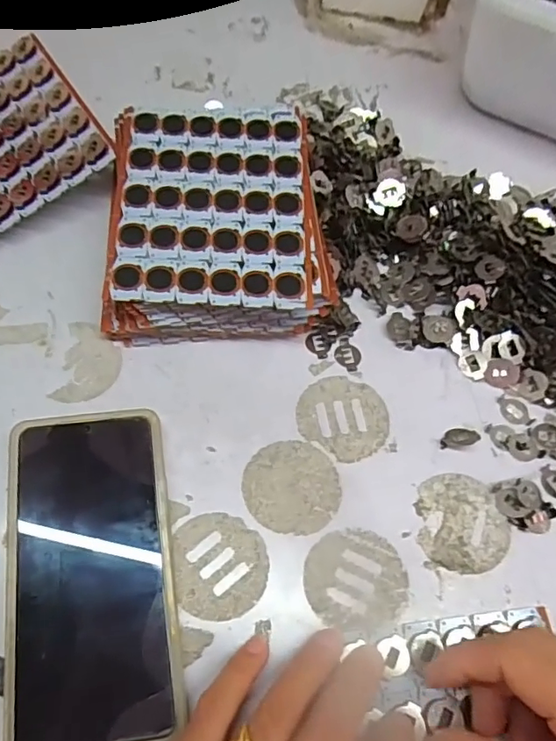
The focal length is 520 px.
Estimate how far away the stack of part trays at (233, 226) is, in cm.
33.6
